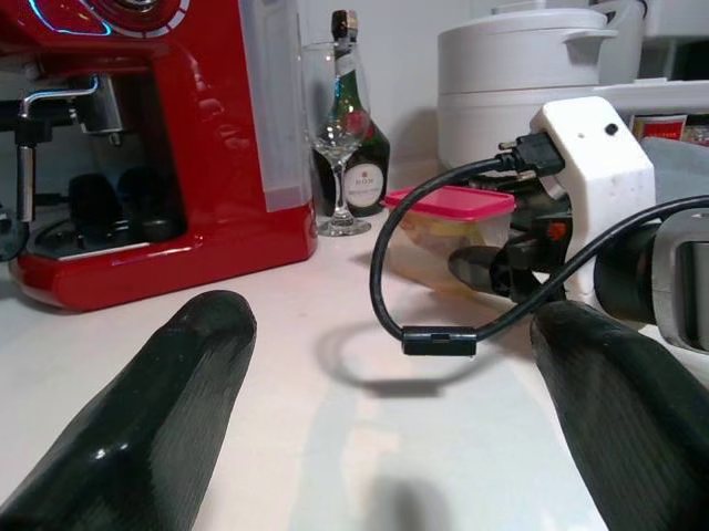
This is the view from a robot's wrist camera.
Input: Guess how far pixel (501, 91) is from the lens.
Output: 0.485 m
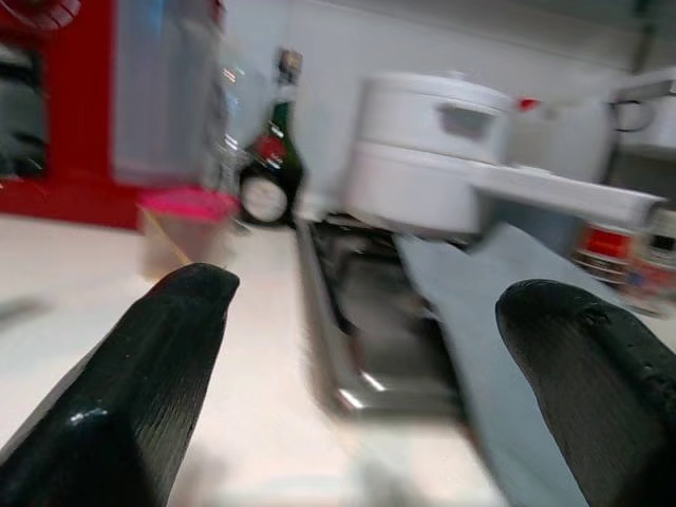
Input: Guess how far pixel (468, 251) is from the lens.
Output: 0.404 m
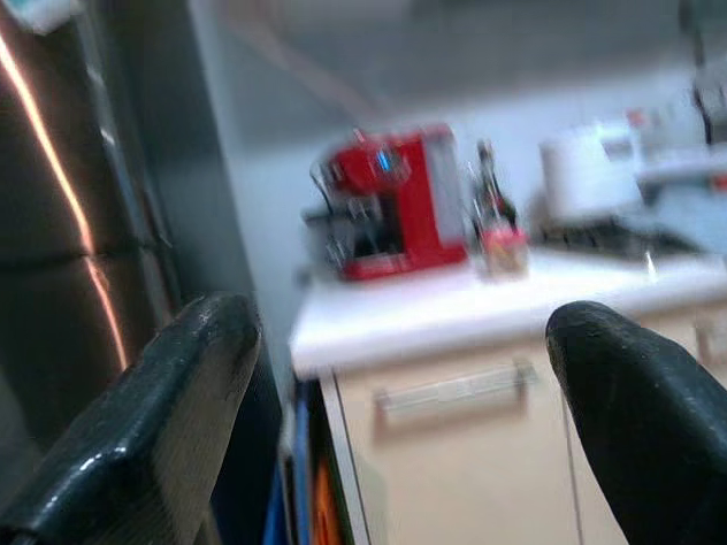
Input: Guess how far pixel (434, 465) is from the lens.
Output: 0.593 m
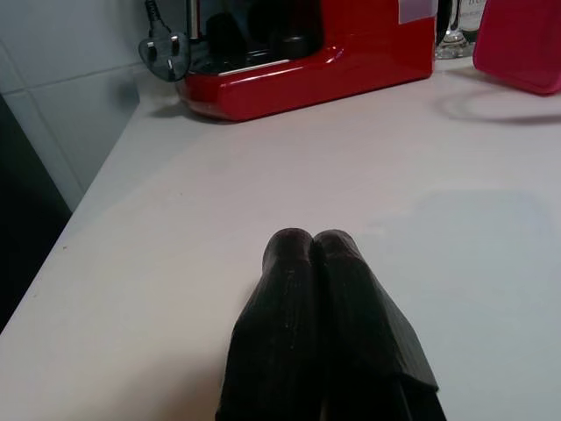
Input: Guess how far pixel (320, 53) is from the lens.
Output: 0.313 m
